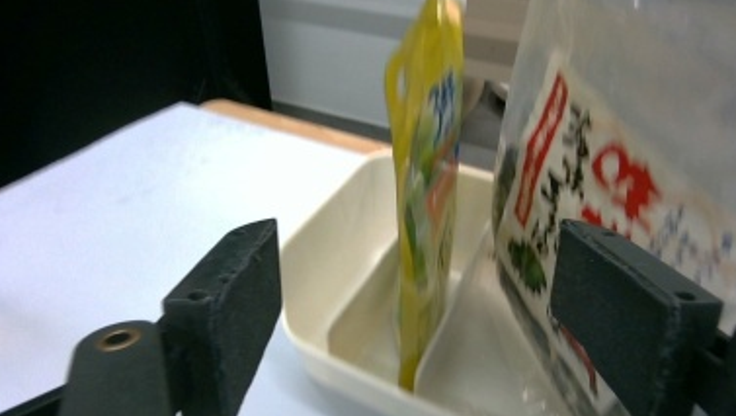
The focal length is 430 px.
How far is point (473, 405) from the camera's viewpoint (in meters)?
0.248

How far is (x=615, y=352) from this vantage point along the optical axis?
0.076 meters

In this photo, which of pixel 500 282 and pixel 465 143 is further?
pixel 465 143

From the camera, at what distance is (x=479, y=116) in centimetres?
186.4

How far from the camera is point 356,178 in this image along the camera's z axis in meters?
0.286

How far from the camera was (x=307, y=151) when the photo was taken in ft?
1.582

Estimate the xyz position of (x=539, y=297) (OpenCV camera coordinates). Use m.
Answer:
(0.084, 0.044, 0.203)

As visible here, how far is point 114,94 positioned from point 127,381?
1614mm

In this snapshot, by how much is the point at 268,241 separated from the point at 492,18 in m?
1.385

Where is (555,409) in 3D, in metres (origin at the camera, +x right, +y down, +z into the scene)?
(0.112, 0.120, 0.245)

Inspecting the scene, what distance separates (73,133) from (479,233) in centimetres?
149.7

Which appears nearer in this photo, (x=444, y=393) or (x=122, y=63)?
(x=444, y=393)

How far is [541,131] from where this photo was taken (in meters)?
0.180

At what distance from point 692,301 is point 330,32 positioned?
160.2 cm

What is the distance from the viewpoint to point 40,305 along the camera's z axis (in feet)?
1.038

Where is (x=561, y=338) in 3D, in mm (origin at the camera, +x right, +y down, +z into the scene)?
(90, 61, 192)

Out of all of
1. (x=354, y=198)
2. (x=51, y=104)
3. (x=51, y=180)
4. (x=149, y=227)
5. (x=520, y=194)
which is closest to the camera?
(x=520, y=194)

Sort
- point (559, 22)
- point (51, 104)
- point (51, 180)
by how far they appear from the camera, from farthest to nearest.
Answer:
point (51, 104) > point (51, 180) > point (559, 22)

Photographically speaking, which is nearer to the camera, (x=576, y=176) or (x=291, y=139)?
(x=576, y=176)

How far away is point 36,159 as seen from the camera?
1.322 metres

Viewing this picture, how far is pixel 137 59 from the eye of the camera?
1.401 meters

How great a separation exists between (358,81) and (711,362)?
159.9 centimetres

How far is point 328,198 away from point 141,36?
1.412 meters
